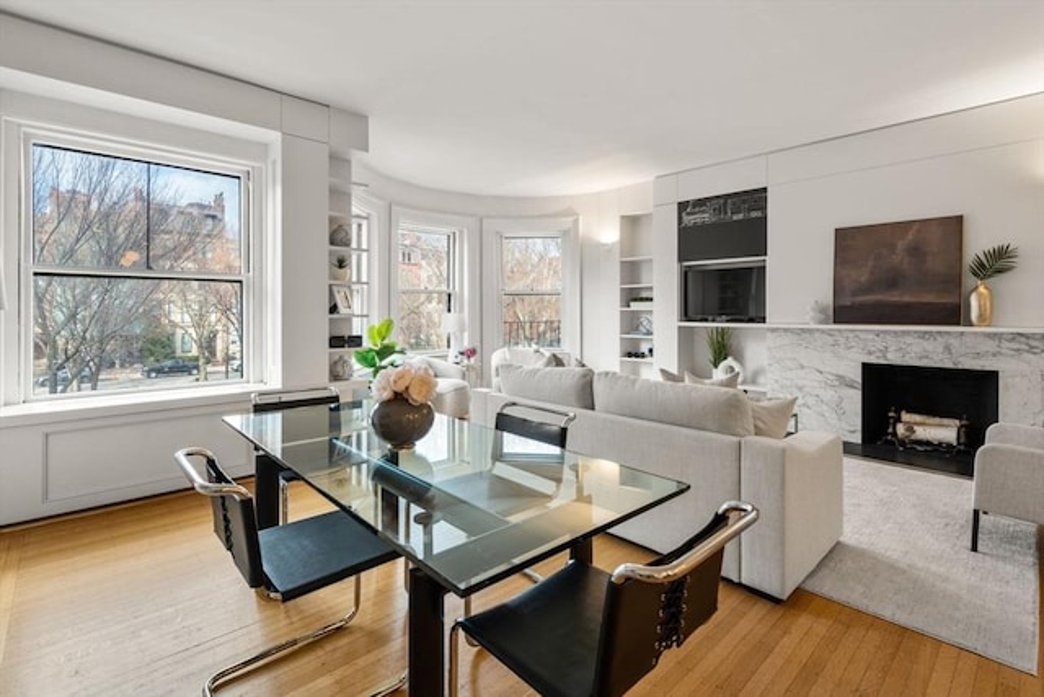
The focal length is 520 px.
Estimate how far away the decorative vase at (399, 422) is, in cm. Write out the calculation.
Endpoints: (370, 420), (434, 420)
Physical span ≈ 23.2 cm
Apparent span = 434 - 370 = 64 px
Depth = focal length × physical span / apparent span = 520 × 23.2 / 64 = 188.5 cm
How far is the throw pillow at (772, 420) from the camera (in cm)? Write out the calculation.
Endpoints: (751, 414), (795, 414)
Physical span ≈ 20.1 cm
Apparent span = 795 - 751 = 44 px
Depth = focal length × physical span / apparent span = 520 × 20.1 / 44 = 237.5 cm
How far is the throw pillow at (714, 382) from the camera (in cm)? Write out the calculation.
Endpoints: (684, 380), (739, 380)
Physical span ≈ 31.2 cm
Apparent span = 739 - 684 = 55 px
Depth = focal length × physical span / apparent span = 520 × 31.2 / 55 = 295.0 cm
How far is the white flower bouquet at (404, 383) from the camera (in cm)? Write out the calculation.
Endpoints: (373, 380), (437, 385)
Physical span ≈ 23.5 cm
Apparent span = √((437 - 373)² + (385 - 380)²) = 64 px
Depth = focal length × physical span / apparent span = 520 × 23.5 / 64 = 190.9 cm
